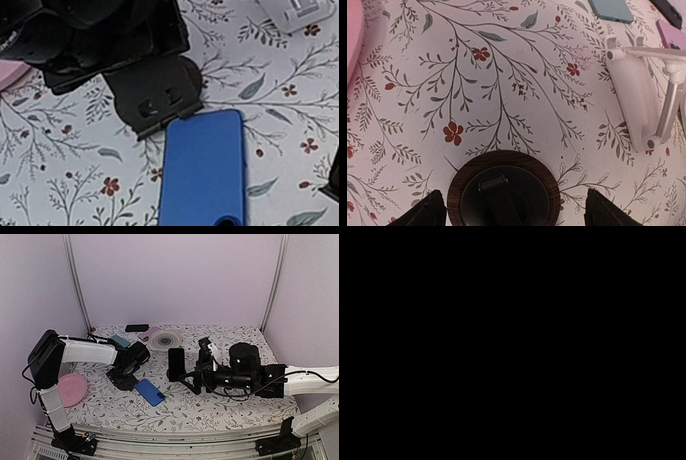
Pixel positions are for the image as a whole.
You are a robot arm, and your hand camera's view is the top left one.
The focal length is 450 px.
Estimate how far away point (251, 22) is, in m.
0.464
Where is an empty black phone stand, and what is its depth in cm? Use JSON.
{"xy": [153, 92], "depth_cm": 41.2}
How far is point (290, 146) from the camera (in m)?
0.352
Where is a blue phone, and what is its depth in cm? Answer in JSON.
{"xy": [203, 188], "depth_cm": 35.6}
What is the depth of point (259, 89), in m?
0.403
